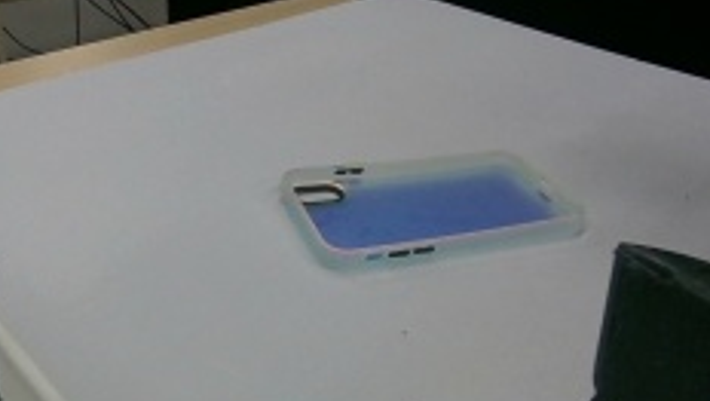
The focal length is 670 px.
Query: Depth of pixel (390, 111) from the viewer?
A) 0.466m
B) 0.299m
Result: A)
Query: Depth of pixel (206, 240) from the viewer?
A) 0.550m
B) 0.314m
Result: B)
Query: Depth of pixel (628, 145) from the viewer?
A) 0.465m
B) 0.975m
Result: A)
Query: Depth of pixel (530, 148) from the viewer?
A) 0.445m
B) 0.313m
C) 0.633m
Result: A)
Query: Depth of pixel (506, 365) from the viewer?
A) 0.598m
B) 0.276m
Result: B)
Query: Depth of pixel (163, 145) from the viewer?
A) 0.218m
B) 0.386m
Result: B)
